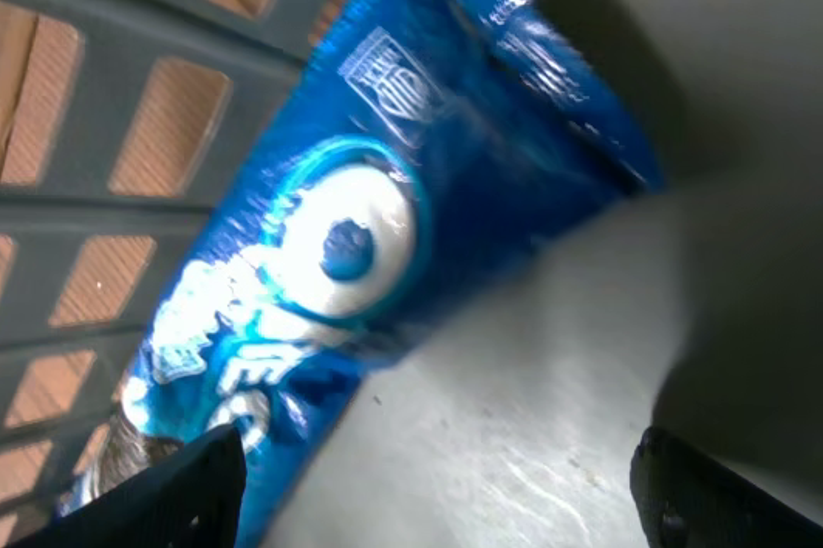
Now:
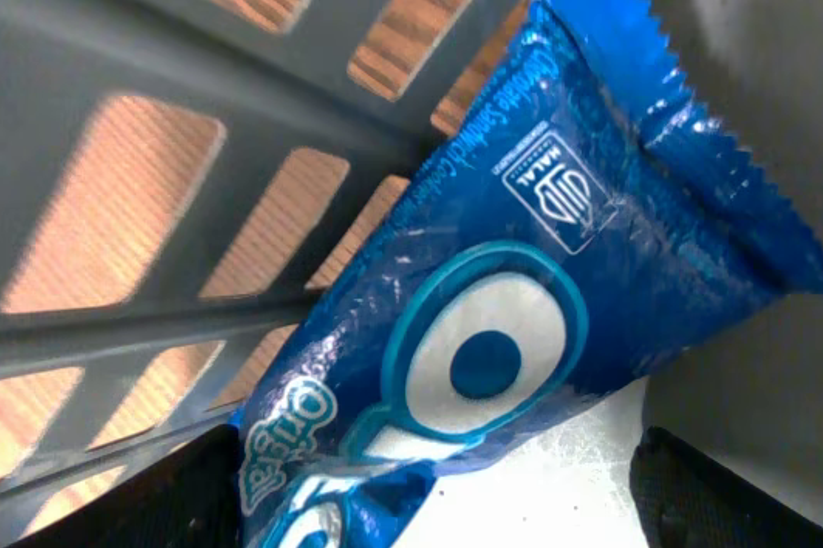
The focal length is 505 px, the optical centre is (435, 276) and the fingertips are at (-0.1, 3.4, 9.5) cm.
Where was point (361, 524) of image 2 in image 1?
[287, 412]
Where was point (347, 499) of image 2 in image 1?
[275, 391]
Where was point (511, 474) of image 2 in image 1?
[436, 379]
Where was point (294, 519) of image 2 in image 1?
[222, 400]
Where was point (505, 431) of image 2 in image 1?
[380, 317]
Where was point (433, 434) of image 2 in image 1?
[317, 317]
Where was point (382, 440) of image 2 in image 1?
[275, 322]
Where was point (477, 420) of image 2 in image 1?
[350, 303]
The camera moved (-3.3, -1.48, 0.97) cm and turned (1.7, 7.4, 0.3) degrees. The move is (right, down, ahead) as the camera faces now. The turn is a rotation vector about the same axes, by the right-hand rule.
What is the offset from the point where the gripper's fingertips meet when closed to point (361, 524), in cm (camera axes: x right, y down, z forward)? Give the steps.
Same point in image 1: (287, 412)
Lens distortion: small
Without the rotation = (287, 412) rotated by (-1.7, -7.4, -0.3) degrees = (212, 436)
Shift in x = 212 - 361 = -149 px
Pixels from centre = 212 - 435 = -223 px
Depth = (focal length × move right - pixels from centre × move ahead) / shift = (505 × (-3.3) - (-223) × 0.97) / (-149) = (-1666.5 - (-216.31)) / (-149) = -1450.19 / (-149) = 9.7 cm
Right of the camera = (x - centre x) × depth / focal length = (361 - 435) × 9.7 / 505 = -1.4 cm
Down from the camera = (y - centre y) × depth / focal length = (524 - 276) × 9.7 / 505 = 4.8 cm
From the fingertips = (right, down, depth) - fingertips = (-1.4, 4.8, 9.7) - (-0.1, 3.4, 9.5) = (-1.3, 1.4, 0.2) cm
Between the fingers? maybe
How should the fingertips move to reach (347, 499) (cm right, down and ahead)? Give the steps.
Same point in image 1: (275, 391)
Lens distortion: small
Without the rotation = (275, 391) rotated by (-1.7, -7.4, -0.3) degrees = (199, 414)
Shift in x = 199 - 347 = -148 px
Pixels from centre = 199 - 435 = -236 px
Depth = (focal length × move right - pixels from centre × move ahead) / shift = (505 × (-3.3) - (-236) × 0.97) / (-148) = (-1666.5 - (-228.92)) / (-148) = -1437.58 / (-148) = 9.7 cm
Right of the camera = (x - centre x) × depth / focal length = (347 - 435) × 9.7 / 505 = -1.7 cm
Down from the camera = (y - centre y) × depth / focal length = (499 - 276) × 9.7 / 505 = 4.3 cm
From the fingertips = (right, down, depth) - fingertips = (-1.7, 4.3, 9.7) - (-0.1, 3.4, 9.5) = (-1.6, 0.9, 0.2) cm
Between the fingers? yes
